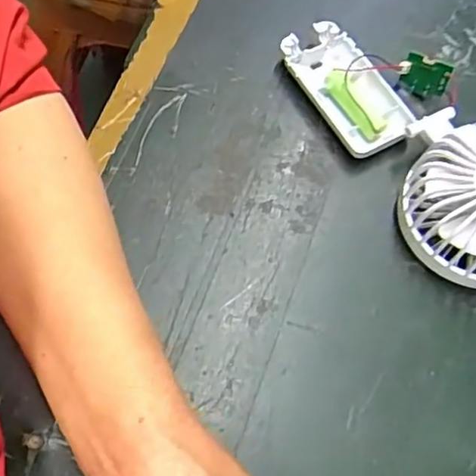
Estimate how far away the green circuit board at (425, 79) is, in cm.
36.9
